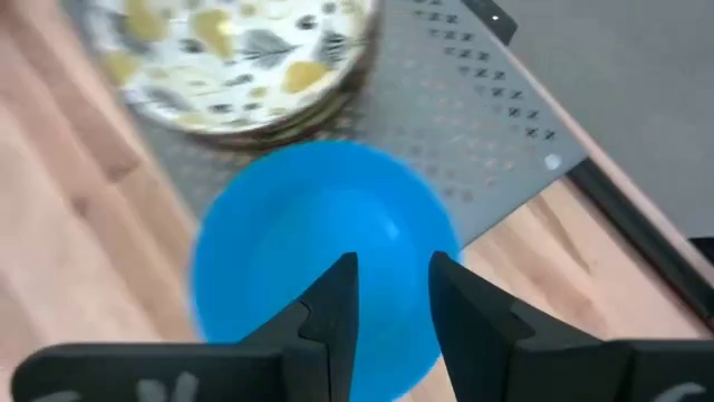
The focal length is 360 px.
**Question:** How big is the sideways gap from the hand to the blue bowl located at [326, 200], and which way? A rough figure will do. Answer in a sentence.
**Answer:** The lateral move that lines the hand up with the blue bowl located at [326, 200] is 3cm left.

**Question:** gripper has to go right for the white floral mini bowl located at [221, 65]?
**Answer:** No.

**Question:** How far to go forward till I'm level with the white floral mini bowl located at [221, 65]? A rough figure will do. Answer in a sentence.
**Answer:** Depth-wise, along the approach, the white floral mini bowl located at [221, 65] lies in front of the fingers by 11cm.

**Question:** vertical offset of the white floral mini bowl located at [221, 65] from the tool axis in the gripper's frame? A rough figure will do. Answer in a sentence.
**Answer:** The TCP, moving up or down in the gripper's frame to center on the white floral mini bowl located at [221, 65], needs to go 6cm up.

